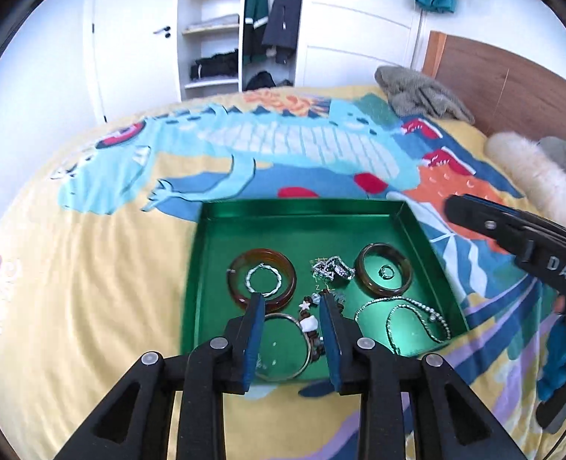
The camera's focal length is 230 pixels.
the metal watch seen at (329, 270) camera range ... 260 mm.
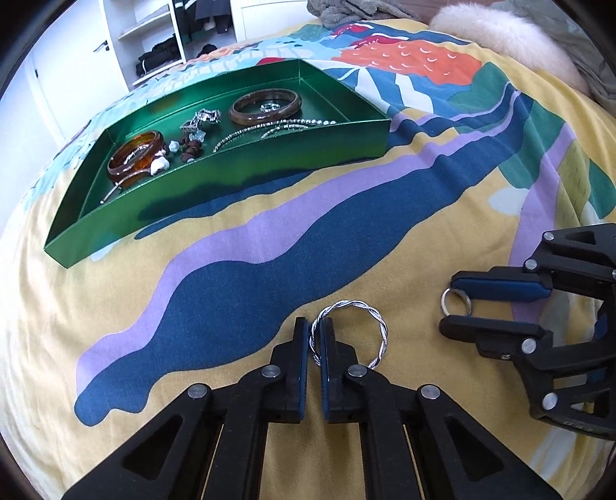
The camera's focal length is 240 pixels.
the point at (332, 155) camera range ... 152 mm.
